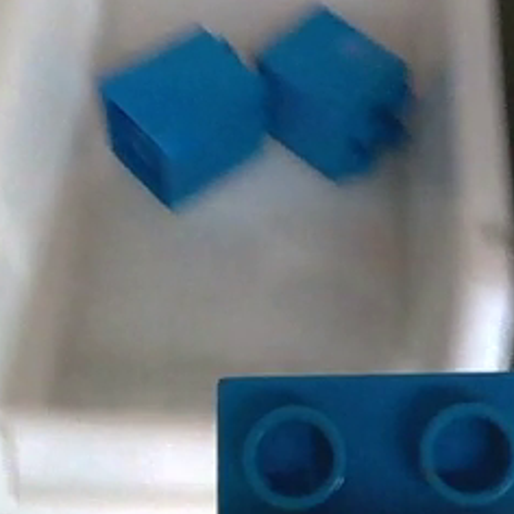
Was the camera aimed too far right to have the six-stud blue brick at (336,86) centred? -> no
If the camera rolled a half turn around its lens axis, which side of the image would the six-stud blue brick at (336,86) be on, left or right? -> left
